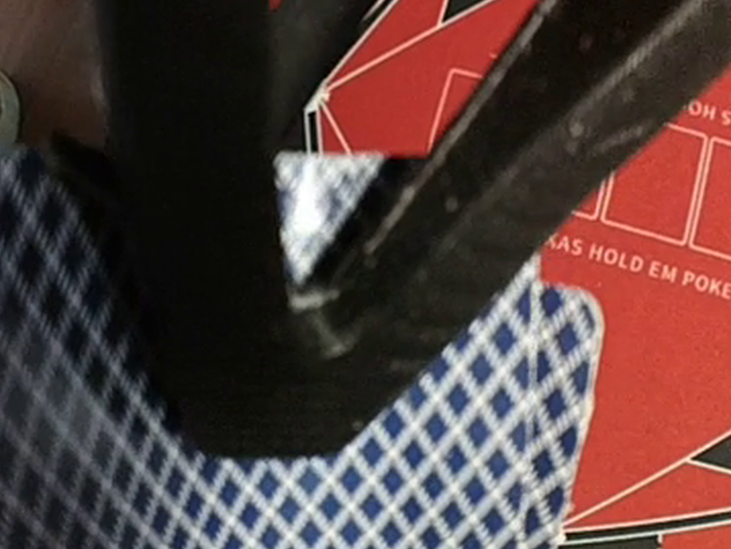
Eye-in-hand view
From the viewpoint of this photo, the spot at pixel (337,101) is 0.283 m away.
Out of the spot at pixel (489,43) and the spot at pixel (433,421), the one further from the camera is the spot at pixel (489,43).
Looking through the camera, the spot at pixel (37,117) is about 0.320 m away.
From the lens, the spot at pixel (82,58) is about 0.316 m away.
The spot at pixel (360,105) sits 0.281 m from the camera.
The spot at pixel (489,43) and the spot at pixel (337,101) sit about 0.068 m from each other.
